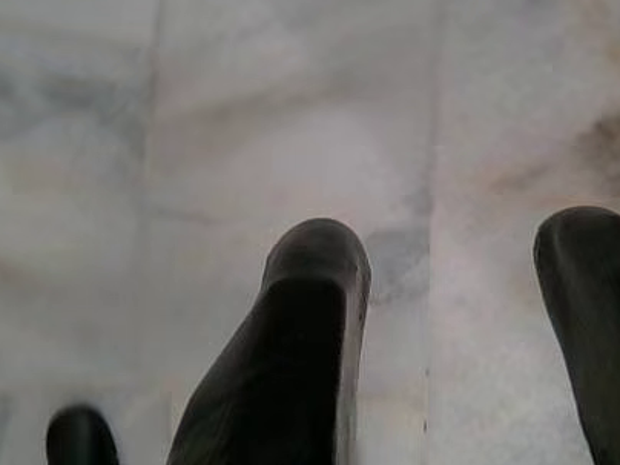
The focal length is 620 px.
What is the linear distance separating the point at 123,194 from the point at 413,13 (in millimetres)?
388

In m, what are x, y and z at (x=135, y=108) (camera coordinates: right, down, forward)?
(-0.196, -0.140, 0.716)

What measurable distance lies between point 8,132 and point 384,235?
44.1 centimetres

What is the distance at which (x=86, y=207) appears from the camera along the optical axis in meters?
0.712

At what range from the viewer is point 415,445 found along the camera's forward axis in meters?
0.667

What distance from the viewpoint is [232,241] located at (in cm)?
69.7

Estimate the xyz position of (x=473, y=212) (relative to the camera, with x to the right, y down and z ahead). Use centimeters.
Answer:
(18.2, -2.1, 68.1)

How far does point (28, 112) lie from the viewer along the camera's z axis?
726 mm

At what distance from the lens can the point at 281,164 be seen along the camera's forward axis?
0.700 m

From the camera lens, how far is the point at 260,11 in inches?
28.13

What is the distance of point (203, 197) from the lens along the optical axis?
0.703 m

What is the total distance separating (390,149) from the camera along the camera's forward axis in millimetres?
693

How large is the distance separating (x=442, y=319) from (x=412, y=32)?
0.327 m

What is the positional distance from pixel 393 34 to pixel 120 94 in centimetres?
31.8

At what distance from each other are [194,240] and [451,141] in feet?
1.009

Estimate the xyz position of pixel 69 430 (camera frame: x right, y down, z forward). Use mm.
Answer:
(-251, 208, 679)

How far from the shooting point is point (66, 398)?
69.6cm

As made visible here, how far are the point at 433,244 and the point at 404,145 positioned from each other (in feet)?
0.382
